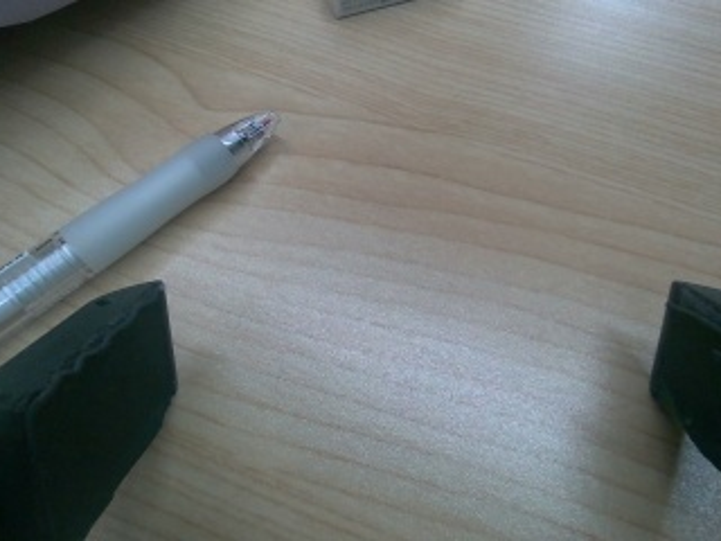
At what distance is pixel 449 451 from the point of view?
0.300 feet

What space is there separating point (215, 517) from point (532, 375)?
0.214ft

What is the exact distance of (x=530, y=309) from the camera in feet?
0.34

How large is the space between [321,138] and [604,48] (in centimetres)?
8.6

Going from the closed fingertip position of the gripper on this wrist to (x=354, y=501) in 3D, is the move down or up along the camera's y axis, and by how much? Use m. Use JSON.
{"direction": "down", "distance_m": 0.035}

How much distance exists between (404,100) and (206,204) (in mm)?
58

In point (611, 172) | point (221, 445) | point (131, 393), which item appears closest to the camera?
point (131, 393)

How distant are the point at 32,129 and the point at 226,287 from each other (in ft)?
0.24

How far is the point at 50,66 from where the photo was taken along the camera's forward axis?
0.14 meters

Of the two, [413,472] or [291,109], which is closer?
[413,472]

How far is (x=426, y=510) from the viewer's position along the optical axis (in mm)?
87

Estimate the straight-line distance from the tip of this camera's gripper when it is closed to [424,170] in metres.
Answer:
0.03

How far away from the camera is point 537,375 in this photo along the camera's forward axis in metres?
0.10

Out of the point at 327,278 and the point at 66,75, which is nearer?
the point at 327,278

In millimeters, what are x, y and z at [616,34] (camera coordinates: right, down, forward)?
(75, -69, 140)

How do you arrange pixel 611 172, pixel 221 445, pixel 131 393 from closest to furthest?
pixel 131 393
pixel 221 445
pixel 611 172

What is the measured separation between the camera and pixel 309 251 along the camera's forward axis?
110 millimetres

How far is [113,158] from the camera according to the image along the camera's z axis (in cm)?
12.3

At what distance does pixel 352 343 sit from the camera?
101mm

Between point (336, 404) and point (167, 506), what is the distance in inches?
1.38

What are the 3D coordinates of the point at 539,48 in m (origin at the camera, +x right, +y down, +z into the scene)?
(0.051, -0.063, 0.138)

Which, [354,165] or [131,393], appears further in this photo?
[354,165]

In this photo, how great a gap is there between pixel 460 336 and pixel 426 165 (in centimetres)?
4.4

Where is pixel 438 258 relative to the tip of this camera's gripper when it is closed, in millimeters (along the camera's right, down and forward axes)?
(7, -9, -3)

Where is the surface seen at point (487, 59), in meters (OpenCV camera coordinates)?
(0.036, -0.059, 0.136)

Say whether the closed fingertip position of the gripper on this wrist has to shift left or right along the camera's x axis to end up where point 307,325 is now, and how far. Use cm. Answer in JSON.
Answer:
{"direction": "left", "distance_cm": 2.2}

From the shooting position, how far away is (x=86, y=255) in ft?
0.33
